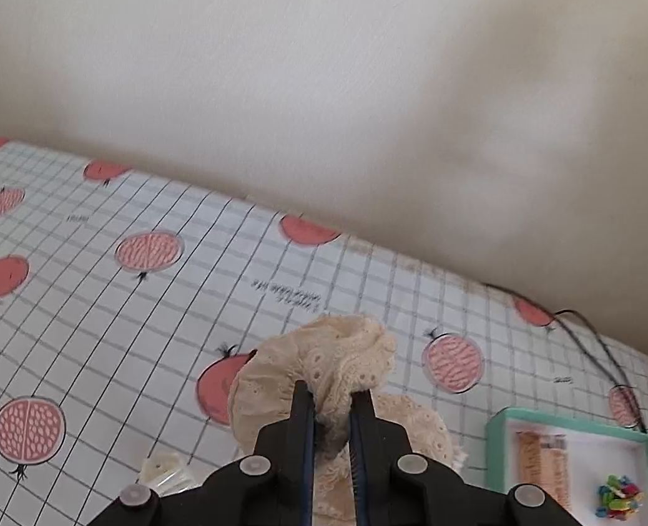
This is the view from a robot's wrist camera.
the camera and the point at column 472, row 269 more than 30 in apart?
no

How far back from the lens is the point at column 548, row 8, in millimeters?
273 mm

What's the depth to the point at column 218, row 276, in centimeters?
35.7 cm

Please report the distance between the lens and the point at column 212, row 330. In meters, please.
0.314 m

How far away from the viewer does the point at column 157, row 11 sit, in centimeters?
37.6 cm

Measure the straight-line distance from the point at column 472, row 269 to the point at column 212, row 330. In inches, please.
14.0 in

